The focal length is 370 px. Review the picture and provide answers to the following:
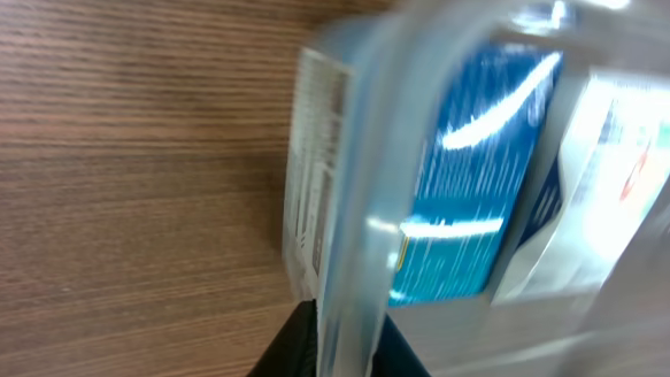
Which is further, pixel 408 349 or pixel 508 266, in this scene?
pixel 508 266

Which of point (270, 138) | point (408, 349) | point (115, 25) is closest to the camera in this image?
point (408, 349)

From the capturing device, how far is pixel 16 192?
0.131m

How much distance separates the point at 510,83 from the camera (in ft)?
0.407

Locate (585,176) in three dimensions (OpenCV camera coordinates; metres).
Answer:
(0.096, -0.005, 0.140)

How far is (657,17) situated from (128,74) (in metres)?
0.233

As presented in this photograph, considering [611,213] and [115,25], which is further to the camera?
[611,213]

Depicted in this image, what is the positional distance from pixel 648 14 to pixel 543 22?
0.061m

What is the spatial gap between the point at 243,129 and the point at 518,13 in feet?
0.405

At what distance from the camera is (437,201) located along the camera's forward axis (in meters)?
0.132

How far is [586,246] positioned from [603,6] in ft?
0.355

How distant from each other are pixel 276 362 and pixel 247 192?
10.2 centimetres

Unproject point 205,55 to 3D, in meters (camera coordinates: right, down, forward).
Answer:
(-0.045, -0.046, 0.130)

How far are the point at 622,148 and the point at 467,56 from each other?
0.074 m

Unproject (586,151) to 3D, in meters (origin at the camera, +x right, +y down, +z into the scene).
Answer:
(0.094, -0.014, 0.135)

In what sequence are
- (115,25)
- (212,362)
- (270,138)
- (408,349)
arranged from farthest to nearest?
1. (212,362)
2. (270,138)
3. (115,25)
4. (408,349)

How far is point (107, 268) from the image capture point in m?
0.153

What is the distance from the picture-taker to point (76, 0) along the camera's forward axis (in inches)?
4.44

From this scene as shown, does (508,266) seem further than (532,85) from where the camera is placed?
Yes

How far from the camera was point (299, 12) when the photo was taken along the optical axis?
0.132m

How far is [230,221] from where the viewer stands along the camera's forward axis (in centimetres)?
16.1

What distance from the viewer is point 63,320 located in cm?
15.7

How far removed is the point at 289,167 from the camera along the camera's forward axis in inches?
6.17
